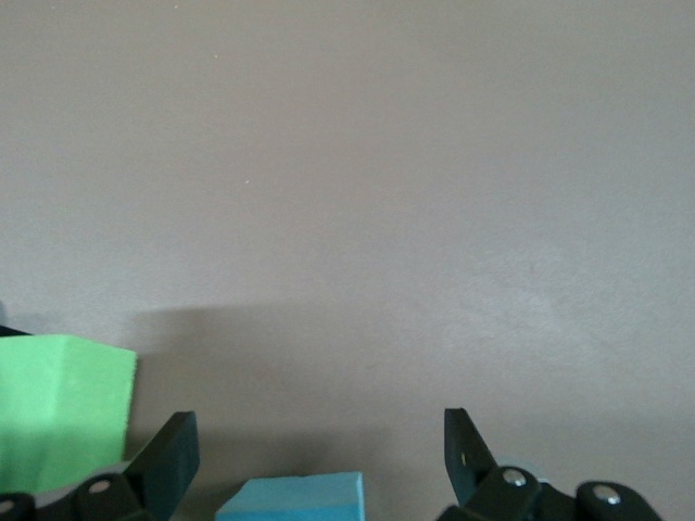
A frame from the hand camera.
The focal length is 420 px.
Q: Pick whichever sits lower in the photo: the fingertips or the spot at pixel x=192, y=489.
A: the spot at pixel x=192, y=489
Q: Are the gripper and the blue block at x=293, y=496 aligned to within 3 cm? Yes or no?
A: no
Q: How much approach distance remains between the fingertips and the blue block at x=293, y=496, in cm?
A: 1.9
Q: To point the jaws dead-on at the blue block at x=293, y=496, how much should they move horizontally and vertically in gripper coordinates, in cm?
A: left: 1.5, then down: 4.9
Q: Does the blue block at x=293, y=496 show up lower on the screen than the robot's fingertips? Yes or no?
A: yes
